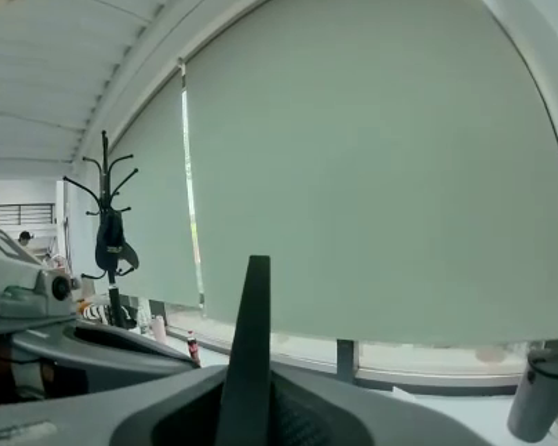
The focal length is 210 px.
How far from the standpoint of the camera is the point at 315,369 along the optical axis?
96.2 centimetres

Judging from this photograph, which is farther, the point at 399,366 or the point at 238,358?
the point at 399,366

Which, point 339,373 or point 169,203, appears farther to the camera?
point 169,203

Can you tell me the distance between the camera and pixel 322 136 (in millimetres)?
918

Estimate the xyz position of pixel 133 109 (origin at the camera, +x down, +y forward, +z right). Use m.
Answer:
(-1.270, 1.807, -1.479)

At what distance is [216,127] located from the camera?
1243 mm

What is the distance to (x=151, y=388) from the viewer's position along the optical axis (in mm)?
54

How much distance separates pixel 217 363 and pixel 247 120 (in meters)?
1.526

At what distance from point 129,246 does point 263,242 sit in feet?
2.460

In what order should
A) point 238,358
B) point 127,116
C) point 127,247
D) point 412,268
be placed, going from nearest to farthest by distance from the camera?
point 238,358 → point 412,268 → point 127,247 → point 127,116

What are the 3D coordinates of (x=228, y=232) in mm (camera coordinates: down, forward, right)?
(51, 1158, -285)

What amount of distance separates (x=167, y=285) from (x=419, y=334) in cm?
166.7

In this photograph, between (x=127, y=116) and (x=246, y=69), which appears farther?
(x=127, y=116)

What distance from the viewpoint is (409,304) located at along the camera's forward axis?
708mm

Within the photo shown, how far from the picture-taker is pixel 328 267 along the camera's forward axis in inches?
34.53

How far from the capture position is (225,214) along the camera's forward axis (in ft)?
3.844

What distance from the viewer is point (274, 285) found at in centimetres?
99.7

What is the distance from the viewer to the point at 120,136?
2.093m

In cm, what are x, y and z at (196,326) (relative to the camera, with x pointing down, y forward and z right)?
(90.9, 159.5, -71.8)

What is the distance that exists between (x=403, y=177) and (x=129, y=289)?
2585 millimetres

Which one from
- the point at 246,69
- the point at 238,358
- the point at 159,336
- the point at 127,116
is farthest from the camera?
the point at 127,116

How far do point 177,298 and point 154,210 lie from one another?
2.558ft
